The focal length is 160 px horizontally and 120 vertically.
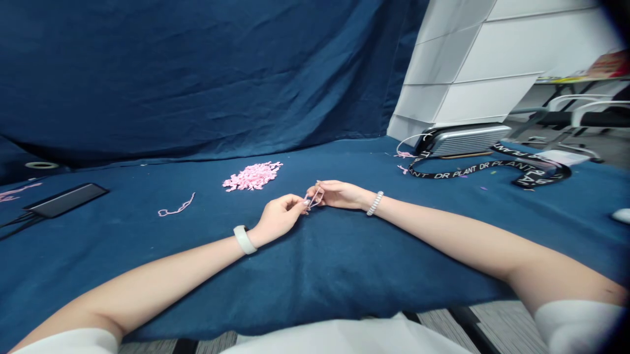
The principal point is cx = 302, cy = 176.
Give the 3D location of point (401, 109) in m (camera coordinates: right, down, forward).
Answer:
(0.378, -0.343, 0.594)

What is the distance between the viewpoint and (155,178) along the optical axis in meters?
0.53

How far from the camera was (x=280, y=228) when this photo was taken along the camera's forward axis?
26.1 centimetres

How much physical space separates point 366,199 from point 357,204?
0.085 feet

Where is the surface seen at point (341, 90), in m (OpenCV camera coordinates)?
(0.134, -0.392, 0.531)

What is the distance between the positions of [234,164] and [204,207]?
25.3 cm

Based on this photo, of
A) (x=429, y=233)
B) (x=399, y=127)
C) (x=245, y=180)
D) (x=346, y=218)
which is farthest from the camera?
(x=399, y=127)

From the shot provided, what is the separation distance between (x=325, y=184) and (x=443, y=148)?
44.6cm

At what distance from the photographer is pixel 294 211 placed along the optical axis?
27.8 cm

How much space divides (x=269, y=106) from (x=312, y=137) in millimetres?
219

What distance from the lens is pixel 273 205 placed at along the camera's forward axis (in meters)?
0.28

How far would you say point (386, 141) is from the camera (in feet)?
2.23

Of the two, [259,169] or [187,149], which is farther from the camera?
[187,149]

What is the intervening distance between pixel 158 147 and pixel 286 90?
0.57 m

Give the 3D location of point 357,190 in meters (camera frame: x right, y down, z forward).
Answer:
(0.106, 0.036, 0.298)

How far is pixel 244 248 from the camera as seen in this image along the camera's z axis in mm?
239

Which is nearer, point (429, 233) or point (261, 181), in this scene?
point (429, 233)

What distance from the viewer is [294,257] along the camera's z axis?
0.825ft

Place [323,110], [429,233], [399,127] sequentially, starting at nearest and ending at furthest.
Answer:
[429,233]
[323,110]
[399,127]

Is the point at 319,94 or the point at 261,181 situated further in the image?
the point at 319,94

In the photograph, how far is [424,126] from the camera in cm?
51.1

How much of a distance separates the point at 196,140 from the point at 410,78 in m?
0.83

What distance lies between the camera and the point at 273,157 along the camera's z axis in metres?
0.62
